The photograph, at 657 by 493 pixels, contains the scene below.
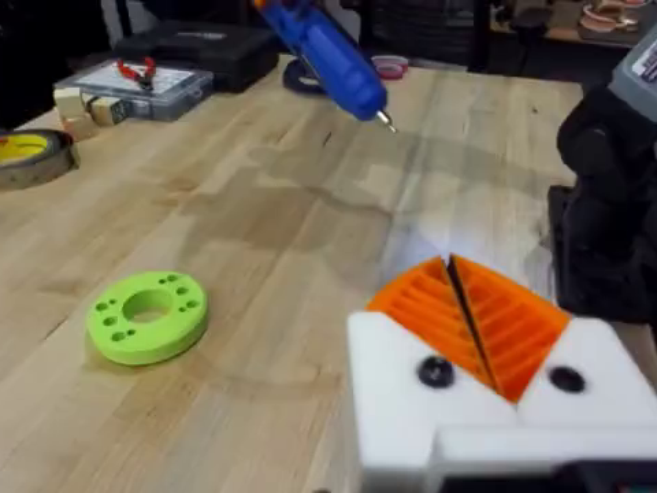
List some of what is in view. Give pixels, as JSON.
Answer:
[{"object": "white holder", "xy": [393, 377]}]

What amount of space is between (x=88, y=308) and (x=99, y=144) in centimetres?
32.0

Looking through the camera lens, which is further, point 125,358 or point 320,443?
point 125,358

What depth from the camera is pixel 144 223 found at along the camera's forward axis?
19.88 inches

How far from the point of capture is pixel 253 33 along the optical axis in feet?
2.83

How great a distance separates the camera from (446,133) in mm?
684

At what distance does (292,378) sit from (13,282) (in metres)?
0.27

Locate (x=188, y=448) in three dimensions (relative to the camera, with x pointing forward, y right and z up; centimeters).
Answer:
(30.9, -8.7, -12.6)

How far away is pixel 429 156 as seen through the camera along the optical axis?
63.1 cm

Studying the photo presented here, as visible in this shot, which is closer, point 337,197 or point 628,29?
point 337,197

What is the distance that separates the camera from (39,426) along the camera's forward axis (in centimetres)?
32.0

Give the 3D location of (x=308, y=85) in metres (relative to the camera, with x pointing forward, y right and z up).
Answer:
(0.789, -0.031, 0.254)

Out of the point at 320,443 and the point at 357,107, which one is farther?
the point at 357,107

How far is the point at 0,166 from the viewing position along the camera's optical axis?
0.54 m

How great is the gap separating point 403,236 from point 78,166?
0.40 meters

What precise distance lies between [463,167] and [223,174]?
288 mm

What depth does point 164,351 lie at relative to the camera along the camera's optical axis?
356 mm

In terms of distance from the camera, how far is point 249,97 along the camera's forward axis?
30.86 inches
